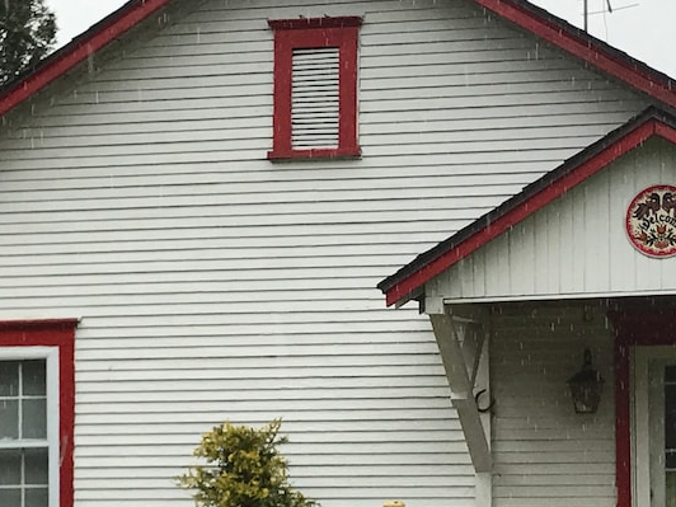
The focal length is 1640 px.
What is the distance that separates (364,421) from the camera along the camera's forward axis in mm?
11334

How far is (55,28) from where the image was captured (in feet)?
80.1

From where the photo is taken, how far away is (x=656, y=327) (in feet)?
34.9

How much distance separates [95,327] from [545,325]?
330cm

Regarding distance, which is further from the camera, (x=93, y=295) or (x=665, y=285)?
(x=93, y=295)

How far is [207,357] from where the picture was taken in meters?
11.7

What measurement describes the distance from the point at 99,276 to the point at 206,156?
1.17 meters

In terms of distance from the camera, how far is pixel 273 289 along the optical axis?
11648 millimetres

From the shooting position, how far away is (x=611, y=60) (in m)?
10.9

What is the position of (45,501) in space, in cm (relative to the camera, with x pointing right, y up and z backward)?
(-215, -182, -1197)

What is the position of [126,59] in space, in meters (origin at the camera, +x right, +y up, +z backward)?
(-1.55, 1.42, -12.21)

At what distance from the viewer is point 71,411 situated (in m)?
11.9

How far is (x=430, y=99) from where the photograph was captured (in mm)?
11570

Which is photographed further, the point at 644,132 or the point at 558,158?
the point at 558,158

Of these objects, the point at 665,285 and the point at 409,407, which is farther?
the point at 409,407

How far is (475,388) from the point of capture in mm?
10919

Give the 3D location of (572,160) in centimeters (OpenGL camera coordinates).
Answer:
(134, 53, -939)

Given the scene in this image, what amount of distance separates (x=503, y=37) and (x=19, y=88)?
3.49 metres

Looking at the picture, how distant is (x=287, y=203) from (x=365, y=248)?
660mm

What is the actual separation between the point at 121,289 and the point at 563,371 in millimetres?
3293

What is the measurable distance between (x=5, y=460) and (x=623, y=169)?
5.29 metres
